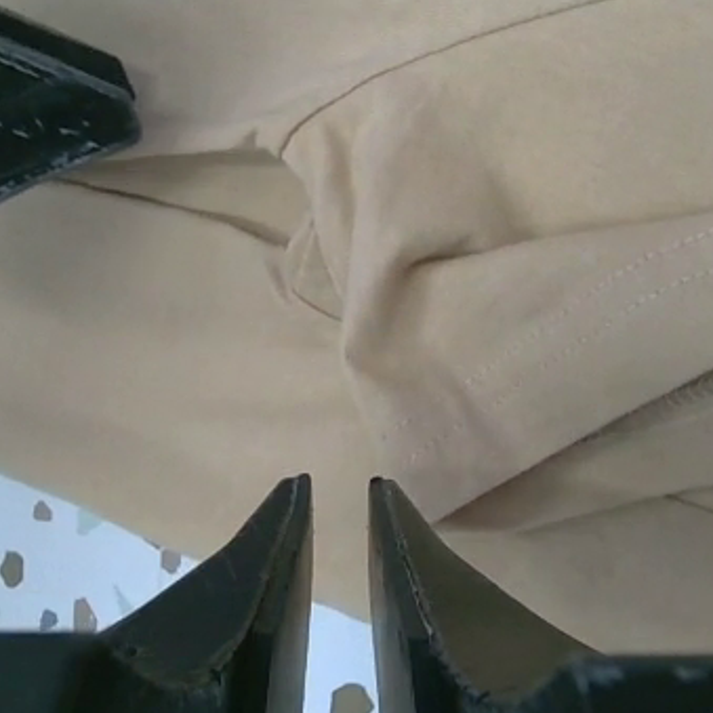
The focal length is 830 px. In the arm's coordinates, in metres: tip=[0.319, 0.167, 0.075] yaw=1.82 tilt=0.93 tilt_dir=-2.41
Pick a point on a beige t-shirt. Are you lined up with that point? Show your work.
Beige t-shirt: at (564, 207)
Going straight down, the gripper lands at: (441, 466)
Error right in the picture ≈ 0.024 m
Error up in the picture ≈ 0.056 m
Picture right, in the arm's axes = (cos(yaw), sin(yaw)) = (cos(1.82), sin(1.82)) = (-0.247, 0.969)
Picture up, in the arm's axes = (-sin(yaw), cos(yaw)) = (-0.969, -0.247)
Move = error right · picture right + error up · picture up = 0.024 · (-0.247, 0.969) + 0.056 · (-0.969, -0.247) = (-0.060, 0.009) m
Target = tip + move = (0.319, 0.167) + (-0.060, 0.009) = (0.259, 0.176) m
Length of the move = √((-0.060)² + 0.009²) = 0.061 m
Lined up (within 0.02 m)? 0.061 ≥ 0.02, so no
